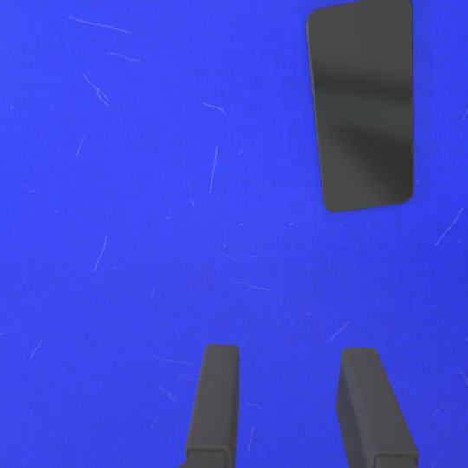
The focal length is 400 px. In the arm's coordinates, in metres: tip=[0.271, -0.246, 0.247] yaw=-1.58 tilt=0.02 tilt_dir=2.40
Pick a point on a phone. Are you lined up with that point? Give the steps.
Phone: at (363, 102)
Where the gripper would land: (273, 169)
Gap right in the picture ≈ 0.068 m
Gap up in the picture ≈ 0.057 m
Picture right, in the arm's axes = (cos(yaw), sin(yaw)) = (cos(-1.58), sin(-1.58)) = (-0.009, -1.000)
Picture up, in the arm's axes = (-sin(yaw), cos(yaw)) = (1.000, -0.009)
Move = gap right × picture right + gap up × picture up = 0.068 × (-0.009, -1.000) + 0.057 × (1.000, -0.009) = (0.056, -0.069) m
Target = tip + move = (0.271, -0.246) + (0.056, -0.069) = (0.327, -0.315) m
Distance to move = √(0.056² + (-0.069)²) = 0.089 m
Lined up (within 0.02 m)? 0.089 ≥ 0.02, so no
